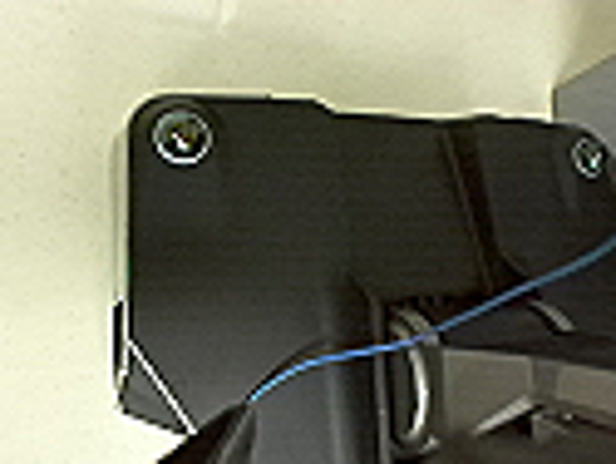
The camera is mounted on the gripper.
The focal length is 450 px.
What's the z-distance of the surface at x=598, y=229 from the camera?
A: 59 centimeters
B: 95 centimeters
A
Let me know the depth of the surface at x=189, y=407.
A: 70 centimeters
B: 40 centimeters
B
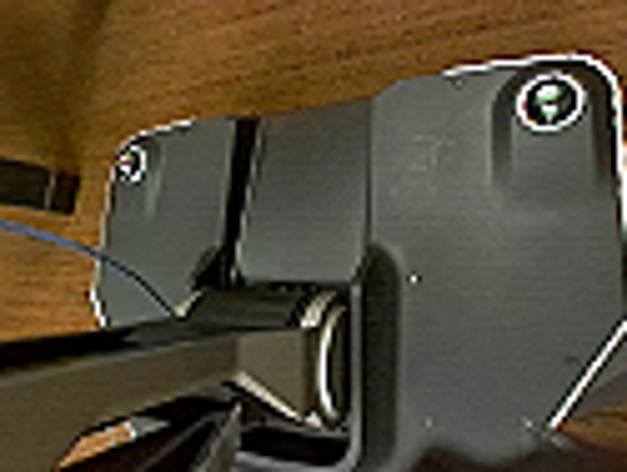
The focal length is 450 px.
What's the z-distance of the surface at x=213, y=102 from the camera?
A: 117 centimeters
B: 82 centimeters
B
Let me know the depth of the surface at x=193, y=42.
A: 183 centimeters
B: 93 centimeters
B
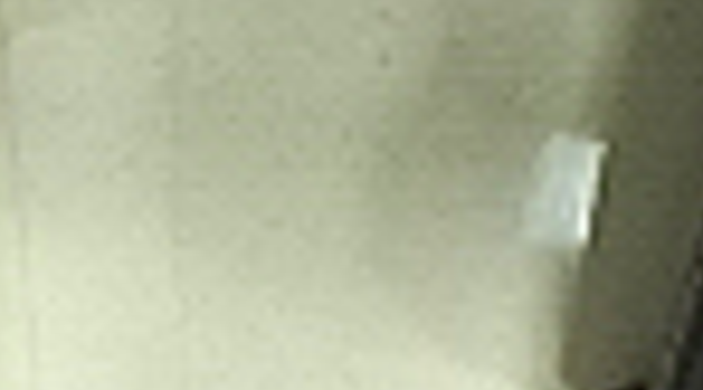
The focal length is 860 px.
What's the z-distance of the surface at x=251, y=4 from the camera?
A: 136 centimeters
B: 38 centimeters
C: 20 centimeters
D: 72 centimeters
D
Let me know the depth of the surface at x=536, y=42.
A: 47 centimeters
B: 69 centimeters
B
